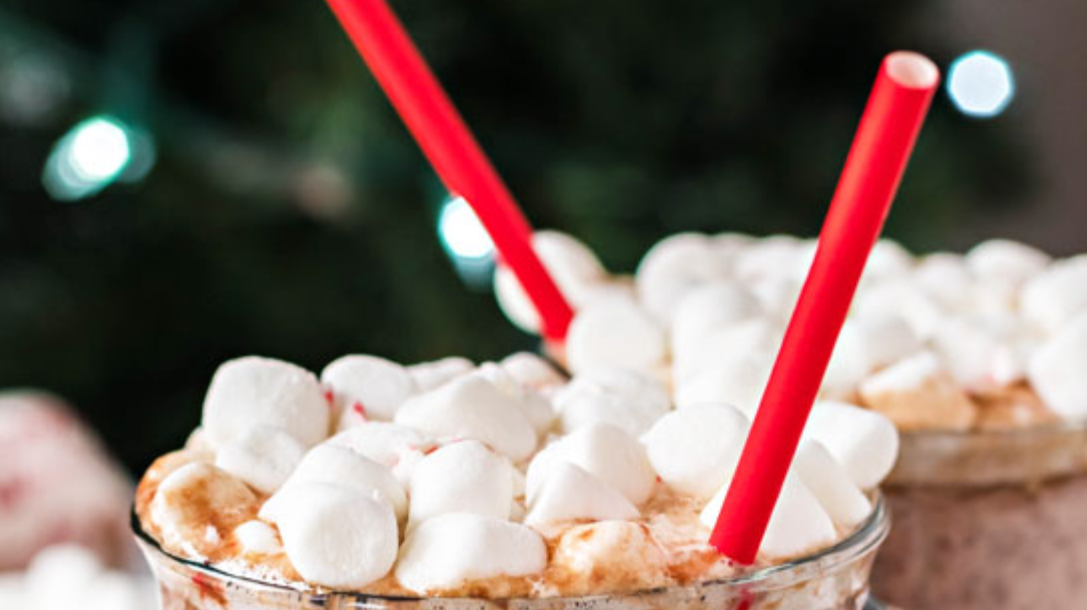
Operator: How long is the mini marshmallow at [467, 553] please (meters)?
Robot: 0.017 meters.
